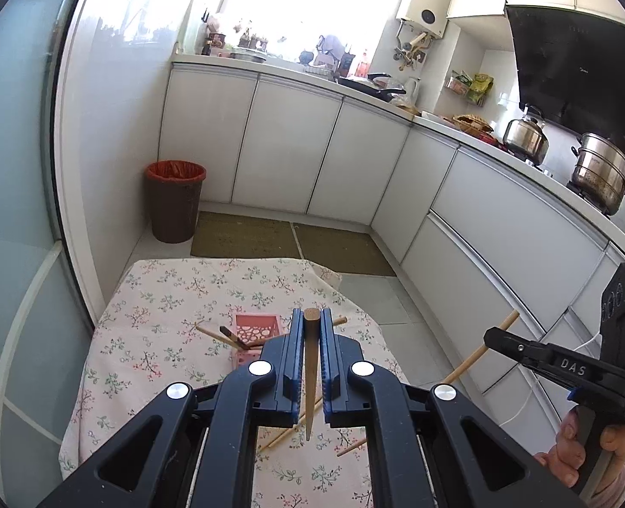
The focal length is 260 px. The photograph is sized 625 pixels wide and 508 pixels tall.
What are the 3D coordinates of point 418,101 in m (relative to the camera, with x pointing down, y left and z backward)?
(-1.042, -0.727, -1.492)

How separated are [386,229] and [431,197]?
0.361 metres

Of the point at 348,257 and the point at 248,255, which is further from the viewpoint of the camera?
the point at 348,257

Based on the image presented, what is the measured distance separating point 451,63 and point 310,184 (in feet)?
4.089

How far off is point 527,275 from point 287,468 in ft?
2.619

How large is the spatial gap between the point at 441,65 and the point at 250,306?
5.940ft

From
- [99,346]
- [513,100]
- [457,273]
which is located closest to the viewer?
[99,346]

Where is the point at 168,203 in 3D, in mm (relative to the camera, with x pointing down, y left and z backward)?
(-194, 556, -907)

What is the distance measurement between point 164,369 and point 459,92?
1896 millimetres

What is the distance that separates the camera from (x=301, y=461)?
30.7 cm

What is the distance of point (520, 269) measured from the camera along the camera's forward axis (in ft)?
2.081

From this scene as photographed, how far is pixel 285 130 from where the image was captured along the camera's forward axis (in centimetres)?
110.4

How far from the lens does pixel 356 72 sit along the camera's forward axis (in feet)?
4.772

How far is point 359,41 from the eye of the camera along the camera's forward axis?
1365 millimetres

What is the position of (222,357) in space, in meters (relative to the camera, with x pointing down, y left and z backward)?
(0.183, 0.159, -0.424)

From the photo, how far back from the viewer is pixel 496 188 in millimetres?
739

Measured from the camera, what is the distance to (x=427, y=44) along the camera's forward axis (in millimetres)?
1285

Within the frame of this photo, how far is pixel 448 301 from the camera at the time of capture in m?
0.922

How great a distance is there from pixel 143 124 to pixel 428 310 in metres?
1.378

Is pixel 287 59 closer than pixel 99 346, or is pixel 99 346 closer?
pixel 99 346

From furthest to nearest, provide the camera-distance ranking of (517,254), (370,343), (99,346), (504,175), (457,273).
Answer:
(457,273) > (504,175) > (517,254) > (370,343) > (99,346)

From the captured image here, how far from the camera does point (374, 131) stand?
1184mm
